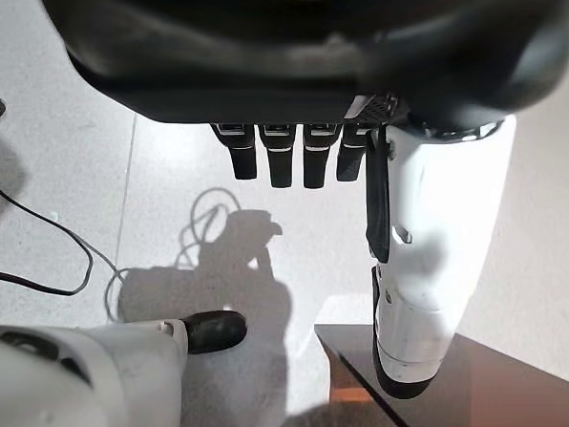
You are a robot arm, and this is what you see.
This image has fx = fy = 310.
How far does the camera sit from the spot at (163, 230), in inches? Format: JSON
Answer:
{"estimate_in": 24.2}
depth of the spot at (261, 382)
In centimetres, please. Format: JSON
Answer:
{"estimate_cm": 57.4}
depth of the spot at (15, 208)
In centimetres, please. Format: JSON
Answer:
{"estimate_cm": 58.9}
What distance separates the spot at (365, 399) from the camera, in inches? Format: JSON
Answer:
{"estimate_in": 23.2}
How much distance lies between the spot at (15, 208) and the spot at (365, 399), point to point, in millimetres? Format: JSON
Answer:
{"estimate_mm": 736}
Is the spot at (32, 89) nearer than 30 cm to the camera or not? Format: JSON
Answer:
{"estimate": false}
